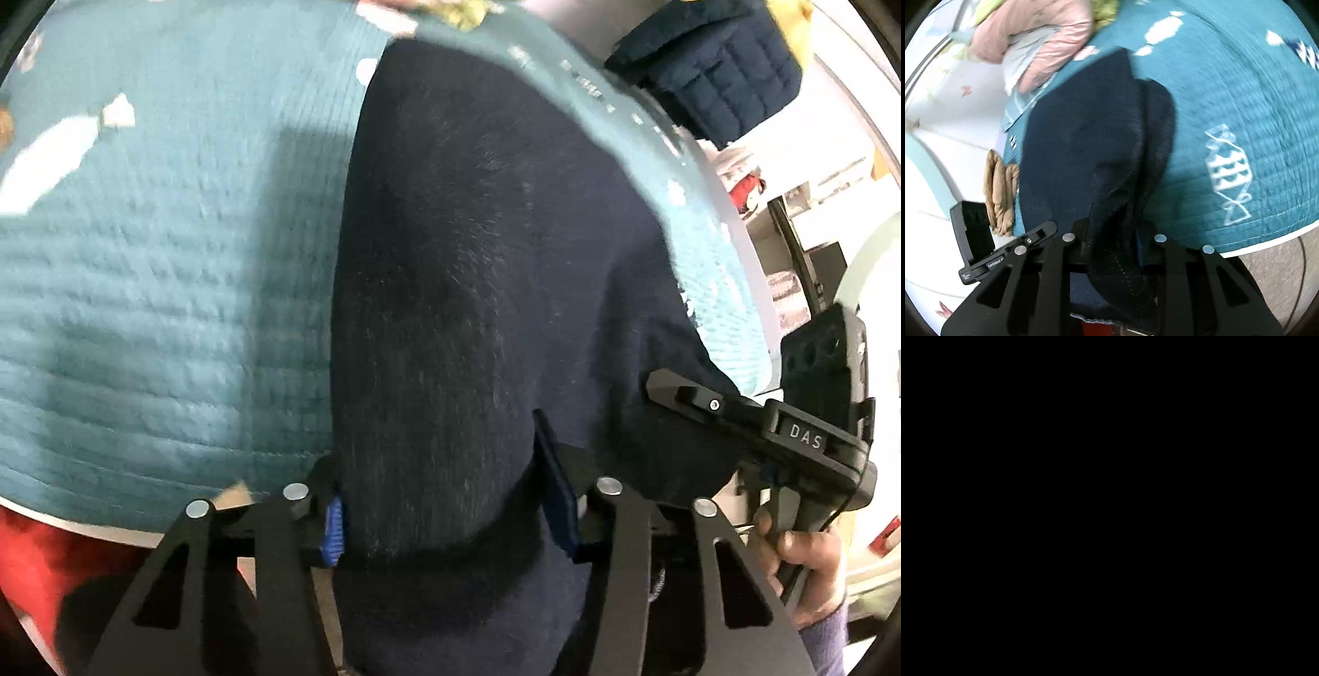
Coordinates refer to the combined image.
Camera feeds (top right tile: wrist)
<question>please estimate depth for the tan folded cloth located at (x=999, y=191)
Roughly is fine.</question>
<answer>About 417mm</answer>
<question>Looking from the camera, how much further away is the point at (x=1005, y=57) than the point at (x=1174, y=245)? Roughly is fine.</question>
<answer>About 362mm</answer>
<question>How far is the point at (x=1238, y=198) from where the picture was taken? Roughly is fine.</question>
<answer>About 111mm</answer>
<question>At what distance from the camera does the point at (x=1178, y=66) appear? Roughly is fine.</question>
<answer>About 183mm</answer>
<question>Between the point at (x=1178, y=66) and the tan folded cloth located at (x=999, y=191), what's the distance? Roughly is fine.</question>
<answer>About 561mm</answer>
